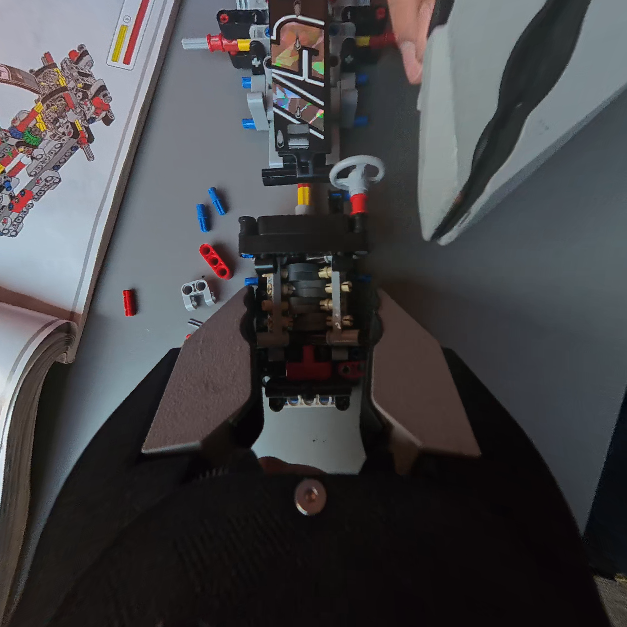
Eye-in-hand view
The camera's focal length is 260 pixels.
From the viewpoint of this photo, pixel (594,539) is 245 millimeters away.
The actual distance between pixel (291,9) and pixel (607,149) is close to 189 millimeters.
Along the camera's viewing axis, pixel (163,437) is 64 millimeters out.
